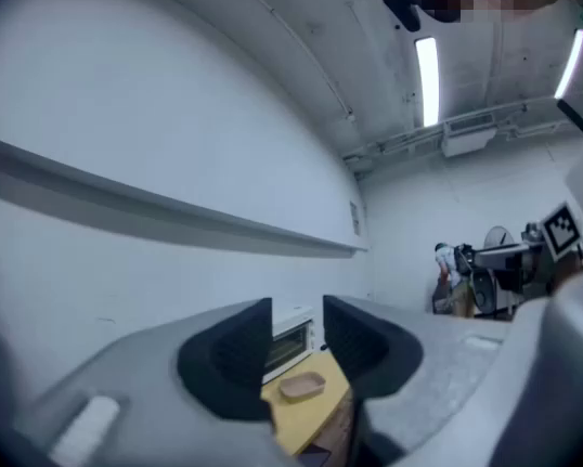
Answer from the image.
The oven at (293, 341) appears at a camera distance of 85 cm.
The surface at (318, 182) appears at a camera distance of 174 cm.
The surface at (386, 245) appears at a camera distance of 306 cm.
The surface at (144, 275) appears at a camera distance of 61 cm.
